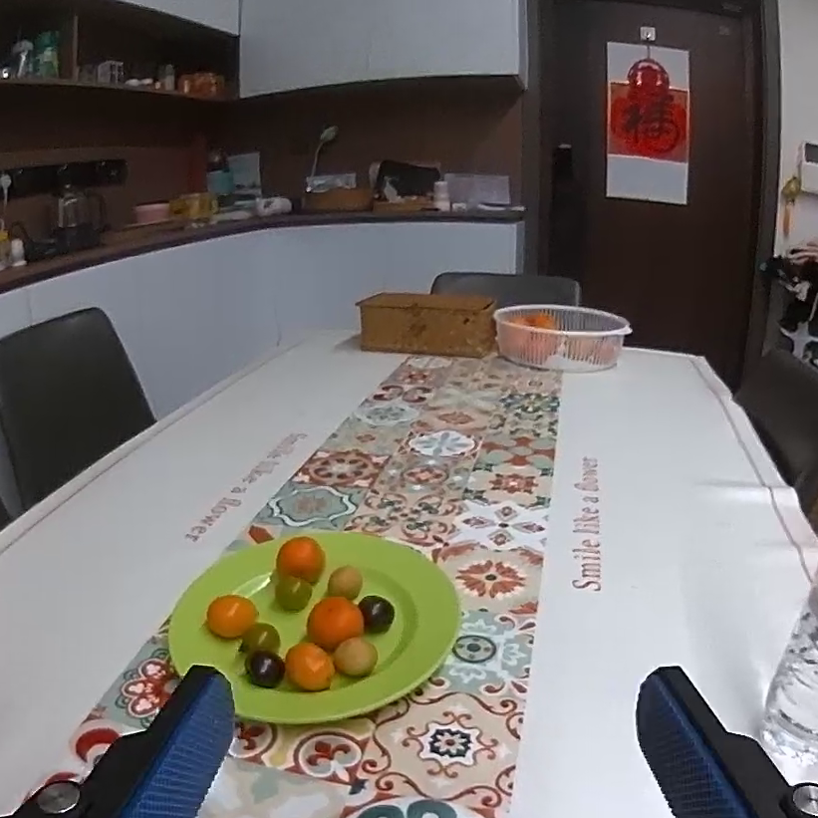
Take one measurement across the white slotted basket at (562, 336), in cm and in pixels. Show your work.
True size ≈ 24.1 cm
Opposite edges: (495, 336), (624, 341)
Apparent size = sqrt((624 - 495)^2 + (341 - 336)^2) = 129 px
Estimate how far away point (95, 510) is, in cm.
63.4
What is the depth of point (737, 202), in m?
2.080
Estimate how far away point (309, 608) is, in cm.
48.0
